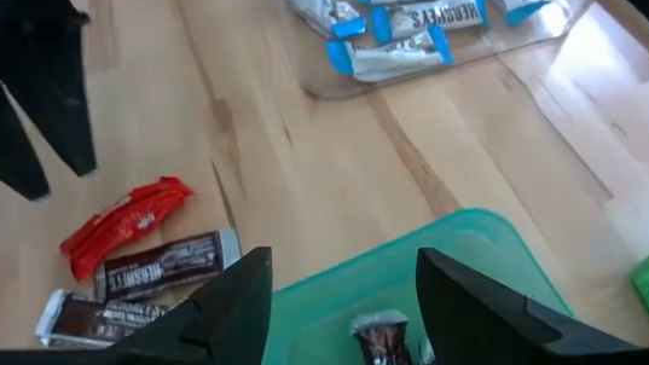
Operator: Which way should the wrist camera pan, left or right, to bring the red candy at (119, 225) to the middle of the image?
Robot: left
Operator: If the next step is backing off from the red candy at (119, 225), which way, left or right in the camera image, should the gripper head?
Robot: right
